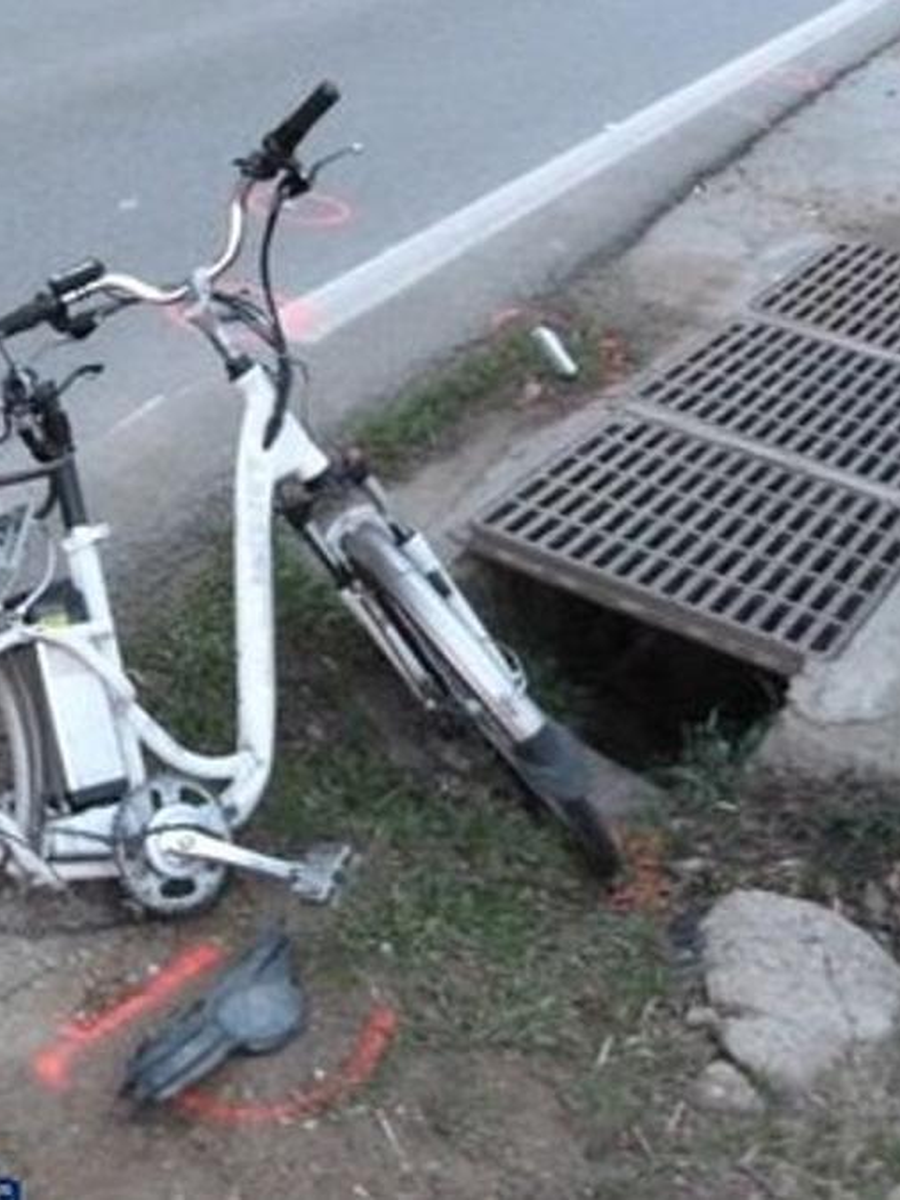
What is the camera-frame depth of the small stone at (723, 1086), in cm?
300.0
